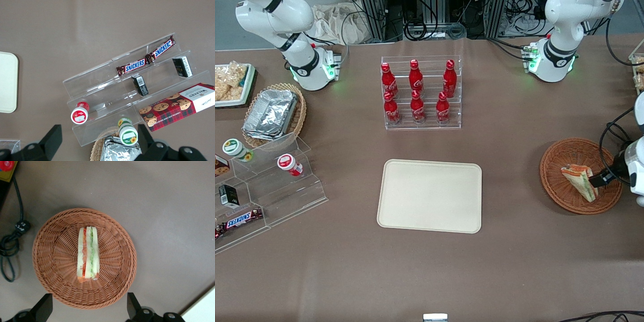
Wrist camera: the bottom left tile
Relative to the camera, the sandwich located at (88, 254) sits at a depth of 30.9 cm.
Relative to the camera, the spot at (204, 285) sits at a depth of 39.9 cm.
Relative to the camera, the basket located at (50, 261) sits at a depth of 40.4 cm.
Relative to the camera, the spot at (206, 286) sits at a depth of 39.9 cm.
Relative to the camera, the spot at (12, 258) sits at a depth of 43.5 cm.
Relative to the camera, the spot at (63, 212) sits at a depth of 33.6 cm.
